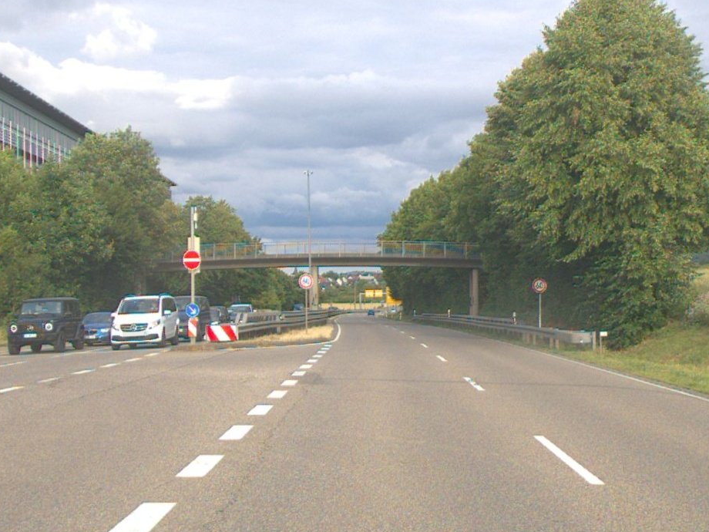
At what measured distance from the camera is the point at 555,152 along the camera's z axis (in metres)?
45.8

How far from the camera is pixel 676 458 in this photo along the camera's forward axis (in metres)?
12.6

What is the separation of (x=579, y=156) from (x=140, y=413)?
97.4ft

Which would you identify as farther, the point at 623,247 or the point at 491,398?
the point at 623,247

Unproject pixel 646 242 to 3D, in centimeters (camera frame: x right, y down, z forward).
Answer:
(1043, -81, 4403)

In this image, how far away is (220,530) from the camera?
858 cm

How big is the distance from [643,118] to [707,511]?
38621mm

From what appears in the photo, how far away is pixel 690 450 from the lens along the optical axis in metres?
13.3

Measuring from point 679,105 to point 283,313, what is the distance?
2511cm

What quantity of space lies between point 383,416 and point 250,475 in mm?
5842

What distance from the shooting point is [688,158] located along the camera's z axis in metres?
44.3

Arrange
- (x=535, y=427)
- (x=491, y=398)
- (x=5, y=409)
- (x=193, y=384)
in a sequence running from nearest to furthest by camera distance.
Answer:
(x=535, y=427) → (x=5, y=409) → (x=491, y=398) → (x=193, y=384)

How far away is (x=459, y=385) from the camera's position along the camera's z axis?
2354cm

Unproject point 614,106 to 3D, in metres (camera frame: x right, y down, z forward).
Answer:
(9.43, -5.52, 44.77)

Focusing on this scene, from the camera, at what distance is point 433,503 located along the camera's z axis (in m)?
9.62

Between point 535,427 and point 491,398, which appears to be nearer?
point 535,427

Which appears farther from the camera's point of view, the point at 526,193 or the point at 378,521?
the point at 526,193

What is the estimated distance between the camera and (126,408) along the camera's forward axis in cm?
1858

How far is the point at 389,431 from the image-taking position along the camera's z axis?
15.1 meters

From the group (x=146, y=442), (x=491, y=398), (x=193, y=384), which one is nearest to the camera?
(x=146, y=442)

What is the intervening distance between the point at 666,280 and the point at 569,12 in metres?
11.0

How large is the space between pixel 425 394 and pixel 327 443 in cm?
767

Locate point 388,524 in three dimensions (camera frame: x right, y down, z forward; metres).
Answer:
(0.24, 1.75, 8.81)
